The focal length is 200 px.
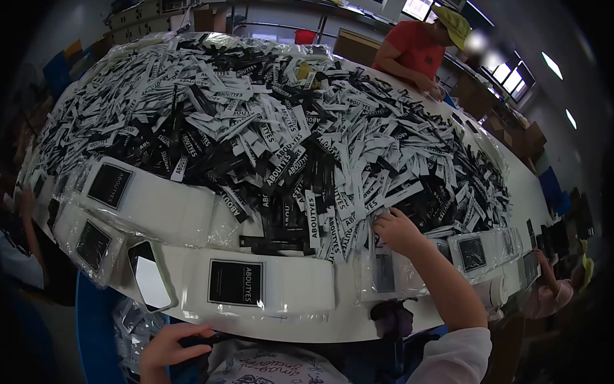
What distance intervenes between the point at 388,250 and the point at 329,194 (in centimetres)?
18.8

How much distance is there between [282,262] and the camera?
0.363 meters

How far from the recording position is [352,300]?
38.7cm

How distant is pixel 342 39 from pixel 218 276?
258.4 centimetres

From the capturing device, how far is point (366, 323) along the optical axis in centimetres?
36.4

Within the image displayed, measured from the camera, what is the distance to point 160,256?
339 mm

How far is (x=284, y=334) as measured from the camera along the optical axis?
31.6 centimetres

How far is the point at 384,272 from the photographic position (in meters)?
0.396

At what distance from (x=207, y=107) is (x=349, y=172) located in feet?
1.252

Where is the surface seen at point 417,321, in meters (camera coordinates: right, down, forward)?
(0.363, 0.423, 0.495)

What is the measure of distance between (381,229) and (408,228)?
0.061 m

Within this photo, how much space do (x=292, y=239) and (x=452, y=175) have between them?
1.559ft

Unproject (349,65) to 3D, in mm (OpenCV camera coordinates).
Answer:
(196, -584, 795)

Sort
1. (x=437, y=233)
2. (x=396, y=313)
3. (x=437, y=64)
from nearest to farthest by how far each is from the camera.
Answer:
(x=396, y=313)
(x=437, y=233)
(x=437, y=64)

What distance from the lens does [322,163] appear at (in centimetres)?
46.3

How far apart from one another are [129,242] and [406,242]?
575 mm

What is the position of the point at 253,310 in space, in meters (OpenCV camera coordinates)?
(-0.096, 0.216, 0.318)

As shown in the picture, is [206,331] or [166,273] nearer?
[206,331]

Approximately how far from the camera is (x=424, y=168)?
1.509 feet

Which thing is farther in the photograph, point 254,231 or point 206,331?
point 254,231

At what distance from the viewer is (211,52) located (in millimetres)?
579

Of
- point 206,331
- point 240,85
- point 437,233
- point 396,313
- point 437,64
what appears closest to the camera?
point 206,331

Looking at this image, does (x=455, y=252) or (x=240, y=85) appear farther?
(x=240, y=85)
